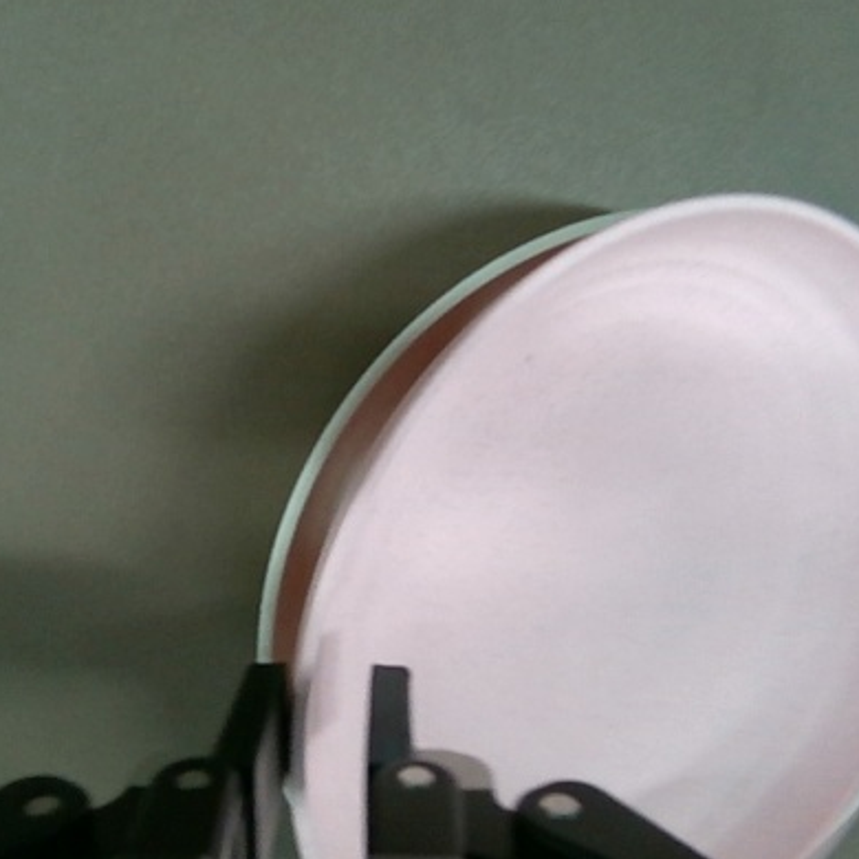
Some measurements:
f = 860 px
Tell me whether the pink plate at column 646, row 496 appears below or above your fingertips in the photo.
above
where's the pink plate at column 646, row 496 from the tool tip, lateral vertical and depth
right 7.5 cm, up 4.1 cm and forward 4.9 cm
